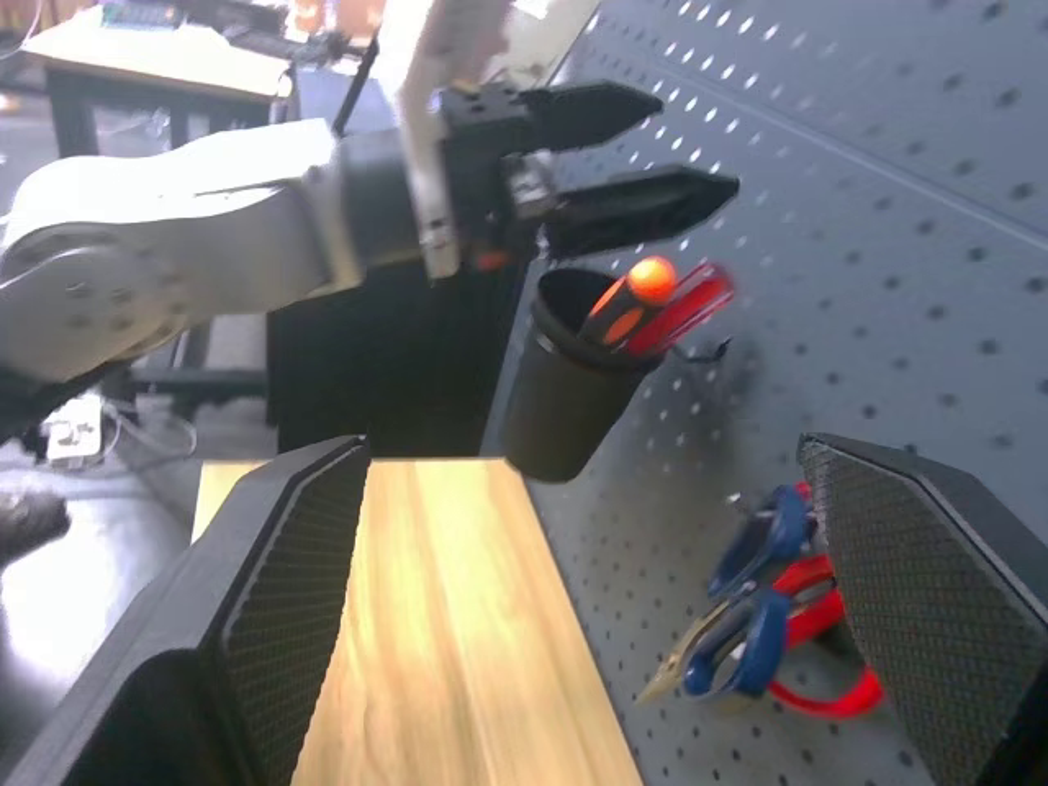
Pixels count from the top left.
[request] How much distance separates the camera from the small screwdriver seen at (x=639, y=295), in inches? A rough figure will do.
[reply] Around 12 in.
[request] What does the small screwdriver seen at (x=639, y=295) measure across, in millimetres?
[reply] 24 mm wide.
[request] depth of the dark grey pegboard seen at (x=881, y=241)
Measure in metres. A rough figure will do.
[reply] Roughly 0.28 m.
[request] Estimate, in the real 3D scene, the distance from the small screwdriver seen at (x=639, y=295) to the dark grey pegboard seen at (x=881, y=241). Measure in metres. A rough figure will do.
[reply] Approximately 0.11 m.
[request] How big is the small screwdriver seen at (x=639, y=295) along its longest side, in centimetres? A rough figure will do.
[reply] I'd put the small screwdriver seen at (x=639, y=295) at 6 cm.
